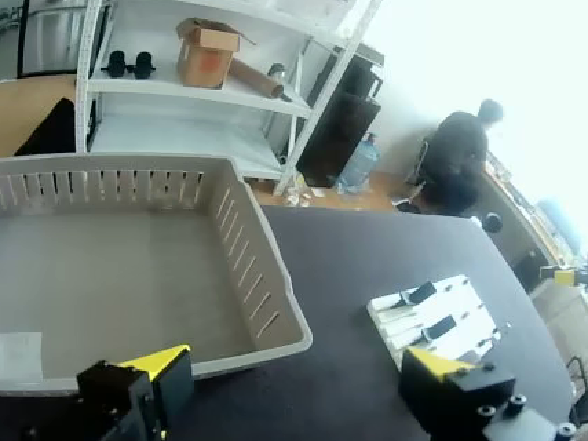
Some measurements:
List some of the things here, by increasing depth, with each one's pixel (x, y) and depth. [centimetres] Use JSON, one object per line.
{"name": "white plastic tray", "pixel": [455, 303], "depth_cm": 45.0}
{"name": "cardboard box", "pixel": [208, 48], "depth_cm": 92.6}
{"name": "white metal shelf", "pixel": [164, 81], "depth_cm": 97.6}
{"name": "brown cardboard tube", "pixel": [262, 83], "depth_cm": 121.8}
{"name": "black cabinet", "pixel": [350, 113], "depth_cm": 157.4}
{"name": "white metal shelf", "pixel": [249, 150], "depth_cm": 166.3}
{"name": "large water bottle", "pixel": [353, 179], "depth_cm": 201.0}

